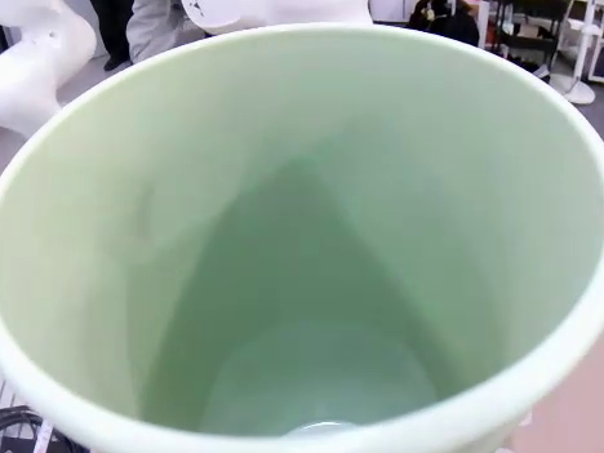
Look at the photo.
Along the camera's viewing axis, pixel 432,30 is 118.3in out.
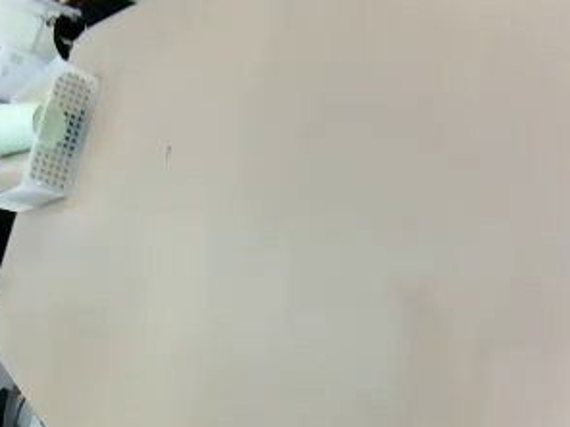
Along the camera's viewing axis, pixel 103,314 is 29.6in out.
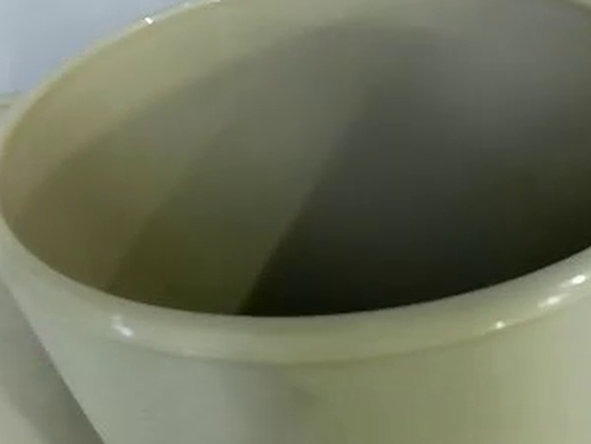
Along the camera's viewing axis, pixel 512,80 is 4.2in out.
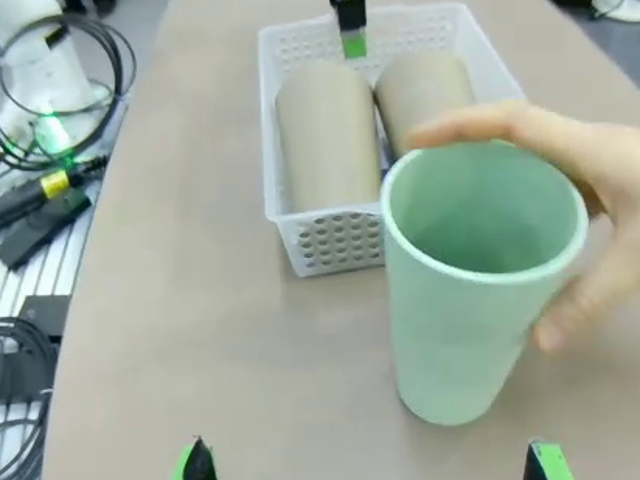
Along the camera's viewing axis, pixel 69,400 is 14.6in out.
